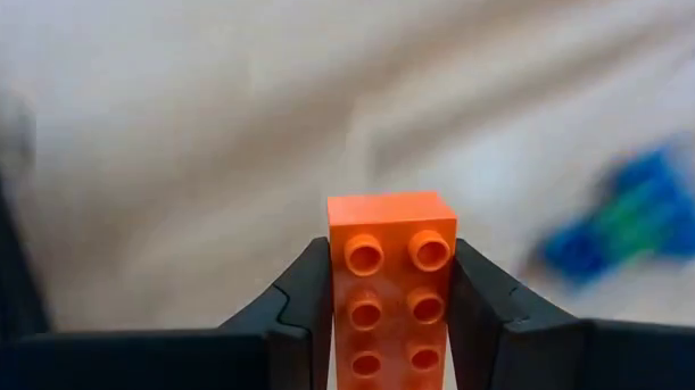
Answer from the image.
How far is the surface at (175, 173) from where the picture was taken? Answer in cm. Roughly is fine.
About 23 centimeters
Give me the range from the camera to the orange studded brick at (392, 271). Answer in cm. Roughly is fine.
About 9 centimeters
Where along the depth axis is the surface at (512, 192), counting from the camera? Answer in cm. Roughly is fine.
About 23 centimeters
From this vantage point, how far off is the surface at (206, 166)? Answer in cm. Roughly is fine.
About 23 centimeters
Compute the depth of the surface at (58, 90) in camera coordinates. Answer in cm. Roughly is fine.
About 24 centimeters
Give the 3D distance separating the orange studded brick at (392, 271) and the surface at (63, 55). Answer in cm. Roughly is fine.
About 27 centimeters
